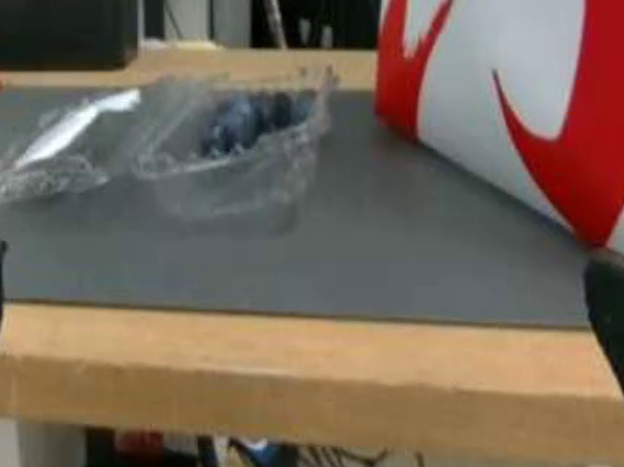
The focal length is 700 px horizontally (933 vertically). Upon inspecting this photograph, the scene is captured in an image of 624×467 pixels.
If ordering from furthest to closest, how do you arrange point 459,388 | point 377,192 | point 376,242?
point 377,192 → point 376,242 → point 459,388

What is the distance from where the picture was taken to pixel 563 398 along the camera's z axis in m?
0.245

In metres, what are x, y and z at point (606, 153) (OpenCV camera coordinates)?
(0.132, -0.027, 0.331)

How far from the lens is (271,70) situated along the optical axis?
759 millimetres

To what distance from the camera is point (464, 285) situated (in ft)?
1.020

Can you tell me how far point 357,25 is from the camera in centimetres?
212.8

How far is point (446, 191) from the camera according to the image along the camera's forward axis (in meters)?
0.418

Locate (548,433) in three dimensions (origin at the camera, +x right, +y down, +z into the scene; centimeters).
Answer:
(8.0, 5.1, 24.7)

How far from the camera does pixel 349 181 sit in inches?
16.91

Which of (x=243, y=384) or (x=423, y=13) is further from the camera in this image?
(x=423, y=13)

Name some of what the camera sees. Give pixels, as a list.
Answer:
- container (233, 136)

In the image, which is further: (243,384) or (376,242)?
(376,242)

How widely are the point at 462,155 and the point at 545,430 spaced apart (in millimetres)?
217

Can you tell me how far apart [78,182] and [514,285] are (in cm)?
21.4

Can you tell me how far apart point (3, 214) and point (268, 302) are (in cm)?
16.9

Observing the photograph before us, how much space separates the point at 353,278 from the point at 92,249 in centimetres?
12.6

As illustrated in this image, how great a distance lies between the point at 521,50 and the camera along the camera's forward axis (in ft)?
1.216

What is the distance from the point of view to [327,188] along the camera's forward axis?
0.418m
